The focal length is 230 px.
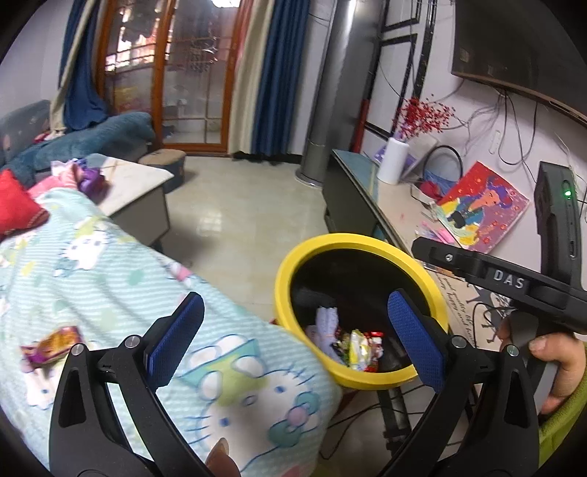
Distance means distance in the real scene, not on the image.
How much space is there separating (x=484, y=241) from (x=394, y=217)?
0.32m

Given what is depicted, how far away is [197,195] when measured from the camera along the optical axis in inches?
55.44

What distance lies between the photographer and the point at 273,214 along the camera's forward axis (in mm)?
1358

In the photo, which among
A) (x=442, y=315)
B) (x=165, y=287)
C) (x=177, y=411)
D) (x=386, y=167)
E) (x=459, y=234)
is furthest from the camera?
(x=386, y=167)

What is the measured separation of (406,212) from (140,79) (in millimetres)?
2603

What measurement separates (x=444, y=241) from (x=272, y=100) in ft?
5.30

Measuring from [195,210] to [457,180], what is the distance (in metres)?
1.37

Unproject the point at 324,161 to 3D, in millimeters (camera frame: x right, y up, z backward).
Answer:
(243, 561, -1679)

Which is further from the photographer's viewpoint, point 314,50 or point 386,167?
point 314,50

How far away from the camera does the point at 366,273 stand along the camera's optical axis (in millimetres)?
418

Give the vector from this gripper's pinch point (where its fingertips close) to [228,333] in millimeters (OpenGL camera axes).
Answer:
(-54, -50, -42)

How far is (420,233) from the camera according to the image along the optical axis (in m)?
0.61

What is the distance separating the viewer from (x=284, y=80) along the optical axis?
1.52m

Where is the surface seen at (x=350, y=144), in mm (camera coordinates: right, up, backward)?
(464, 728, -1696)

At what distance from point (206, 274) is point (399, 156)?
0.96 meters

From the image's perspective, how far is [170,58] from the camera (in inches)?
58.09

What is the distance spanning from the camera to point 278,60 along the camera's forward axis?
137.2cm

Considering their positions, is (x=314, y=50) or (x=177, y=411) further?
(x=314, y=50)

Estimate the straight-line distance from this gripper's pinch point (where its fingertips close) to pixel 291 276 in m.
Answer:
0.18

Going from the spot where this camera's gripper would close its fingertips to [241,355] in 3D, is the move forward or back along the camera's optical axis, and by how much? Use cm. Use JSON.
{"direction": "forward", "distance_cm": 2.7}

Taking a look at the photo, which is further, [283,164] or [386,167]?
[283,164]

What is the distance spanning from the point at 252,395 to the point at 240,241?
3.357 ft

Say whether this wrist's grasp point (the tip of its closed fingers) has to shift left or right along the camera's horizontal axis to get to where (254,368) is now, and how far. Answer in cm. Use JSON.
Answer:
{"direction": "left", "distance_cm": 2.9}

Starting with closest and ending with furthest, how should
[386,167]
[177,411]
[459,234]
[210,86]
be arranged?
[177,411] → [459,234] → [386,167] → [210,86]

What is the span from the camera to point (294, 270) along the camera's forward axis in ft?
1.07

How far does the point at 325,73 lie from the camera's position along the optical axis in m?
1.33

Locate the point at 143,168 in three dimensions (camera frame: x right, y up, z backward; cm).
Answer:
(-57.6, 25.2, -70.5)
